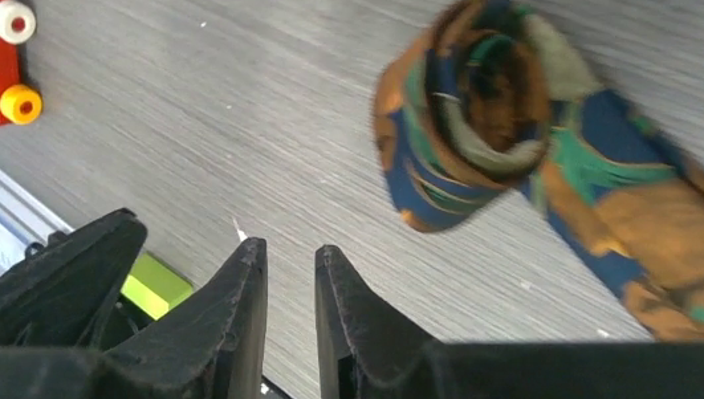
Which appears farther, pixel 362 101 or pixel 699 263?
pixel 362 101

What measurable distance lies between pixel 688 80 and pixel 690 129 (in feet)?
0.055

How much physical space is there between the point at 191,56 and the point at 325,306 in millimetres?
246

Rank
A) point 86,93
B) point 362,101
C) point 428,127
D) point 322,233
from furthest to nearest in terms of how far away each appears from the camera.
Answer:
point 86,93 → point 322,233 → point 362,101 → point 428,127

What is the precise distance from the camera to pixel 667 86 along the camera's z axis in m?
0.199

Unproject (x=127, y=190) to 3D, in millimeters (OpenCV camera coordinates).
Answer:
(-159, -7, 394)

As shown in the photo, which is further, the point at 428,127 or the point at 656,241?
the point at 656,241

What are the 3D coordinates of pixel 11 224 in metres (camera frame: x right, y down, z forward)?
(-0.323, 0.024, 0.516)

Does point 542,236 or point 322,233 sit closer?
point 542,236

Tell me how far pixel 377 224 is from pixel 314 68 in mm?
82

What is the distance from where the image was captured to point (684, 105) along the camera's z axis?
0.198 meters

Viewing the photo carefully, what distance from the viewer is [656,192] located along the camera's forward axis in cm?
20.2

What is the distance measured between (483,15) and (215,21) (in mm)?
154

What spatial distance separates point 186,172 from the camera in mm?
351

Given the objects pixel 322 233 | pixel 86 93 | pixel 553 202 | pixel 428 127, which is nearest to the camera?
pixel 428 127

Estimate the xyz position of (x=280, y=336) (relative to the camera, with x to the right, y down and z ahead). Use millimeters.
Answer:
(-46, 87, 364)

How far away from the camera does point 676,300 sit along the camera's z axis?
0.215 metres

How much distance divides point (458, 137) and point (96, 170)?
0.317 m

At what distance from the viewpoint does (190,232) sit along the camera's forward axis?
0.372m

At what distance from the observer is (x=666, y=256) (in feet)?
0.688

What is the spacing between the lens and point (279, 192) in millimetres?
315

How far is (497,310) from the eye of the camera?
270 mm

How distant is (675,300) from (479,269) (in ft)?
0.253
